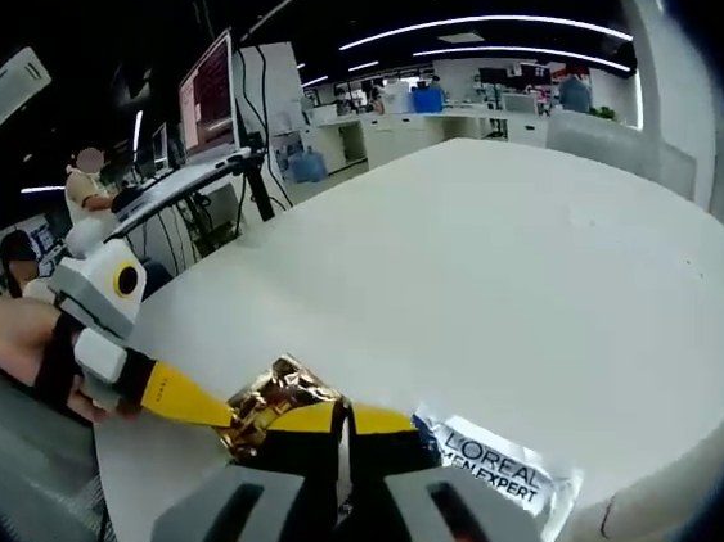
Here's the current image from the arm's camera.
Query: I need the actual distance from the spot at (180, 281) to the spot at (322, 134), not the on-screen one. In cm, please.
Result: 340.3 centimetres
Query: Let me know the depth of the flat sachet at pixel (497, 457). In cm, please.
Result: 10.7 centimetres
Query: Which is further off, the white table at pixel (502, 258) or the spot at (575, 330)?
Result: The white table at pixel (502, 258)
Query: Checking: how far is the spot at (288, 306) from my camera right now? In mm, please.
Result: 251 millimetres
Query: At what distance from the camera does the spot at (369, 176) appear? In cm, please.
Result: 56.4 centimetres
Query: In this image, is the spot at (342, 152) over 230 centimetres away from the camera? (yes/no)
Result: Yes
